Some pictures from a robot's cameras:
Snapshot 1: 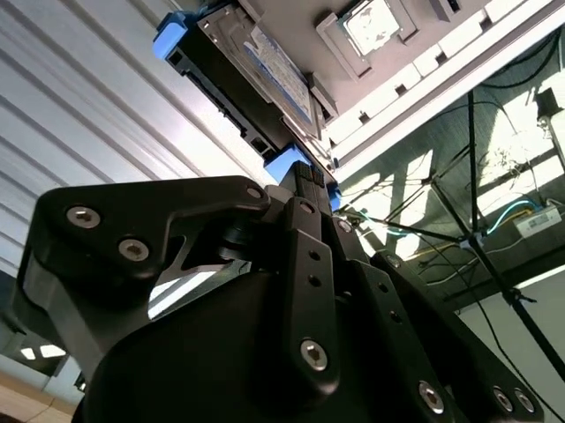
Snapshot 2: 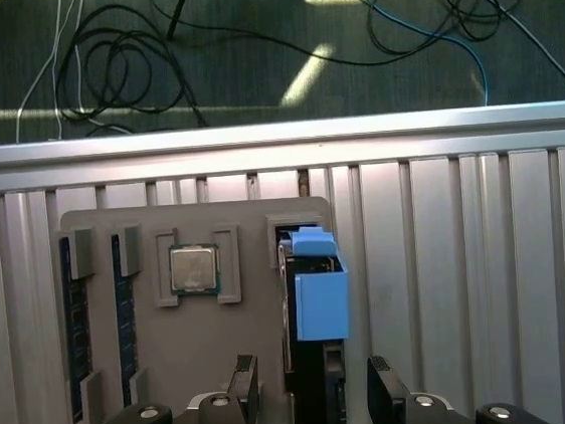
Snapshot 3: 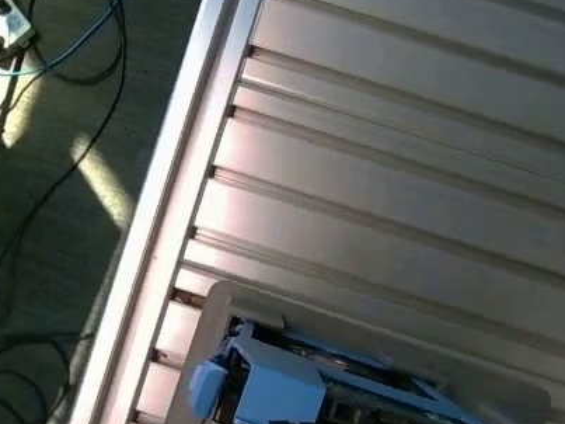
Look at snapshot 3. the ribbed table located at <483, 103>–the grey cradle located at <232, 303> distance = 7.9 inches
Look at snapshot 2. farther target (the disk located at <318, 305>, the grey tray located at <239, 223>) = The grey tray
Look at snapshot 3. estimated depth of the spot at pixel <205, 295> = 13.5 inches
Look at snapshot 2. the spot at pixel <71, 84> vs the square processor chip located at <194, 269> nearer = The square processor chip located at <194, 269>
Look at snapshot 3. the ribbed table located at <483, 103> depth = 14.0 inches
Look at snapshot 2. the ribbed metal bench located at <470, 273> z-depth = 12.3 inches
